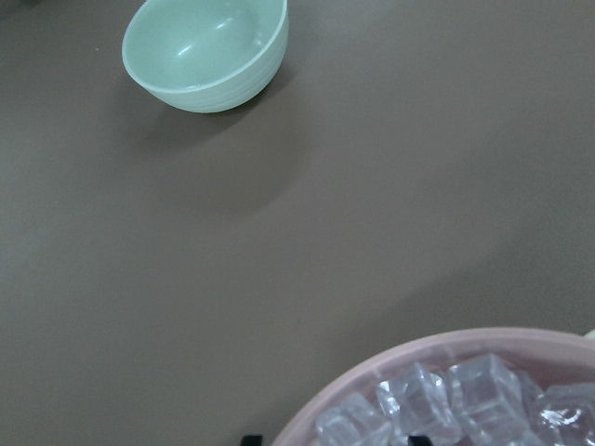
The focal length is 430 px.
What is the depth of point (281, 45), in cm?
31.4
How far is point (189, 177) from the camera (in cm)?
33.8
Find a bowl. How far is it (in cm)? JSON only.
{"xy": [203, 55], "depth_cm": 38.2}
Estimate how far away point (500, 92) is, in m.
0.305
